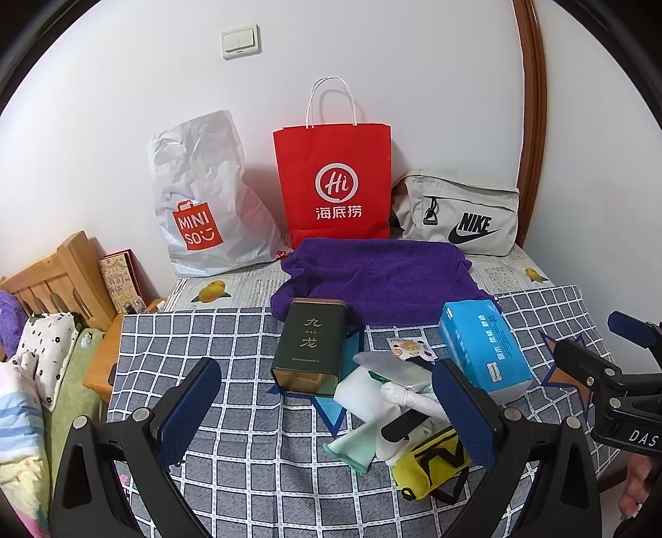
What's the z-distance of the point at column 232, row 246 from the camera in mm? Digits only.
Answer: 464
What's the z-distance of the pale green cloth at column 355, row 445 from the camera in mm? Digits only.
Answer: 220
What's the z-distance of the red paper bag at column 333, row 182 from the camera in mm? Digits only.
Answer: 476
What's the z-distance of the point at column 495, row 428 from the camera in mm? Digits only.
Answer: 57
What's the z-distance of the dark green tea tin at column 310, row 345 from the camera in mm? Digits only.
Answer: 295
